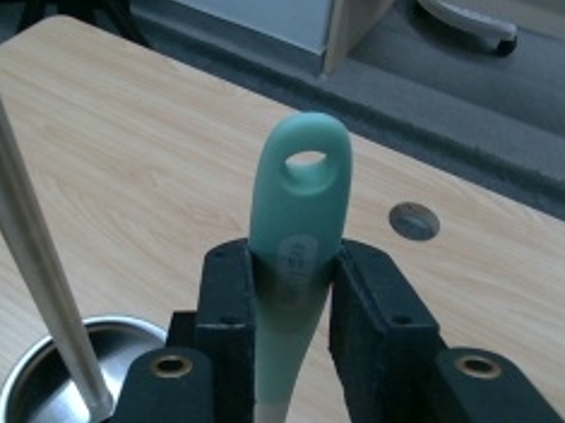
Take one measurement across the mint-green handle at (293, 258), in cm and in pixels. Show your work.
Physical size ≈ 1.5 cm
Opposite edges: (254, 253), (330, 264)
Size in pixels = √((330 - 254)² + (264 - 253)²) = 77 px
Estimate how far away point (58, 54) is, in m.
0.65
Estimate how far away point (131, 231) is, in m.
0.48
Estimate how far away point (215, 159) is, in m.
0.55
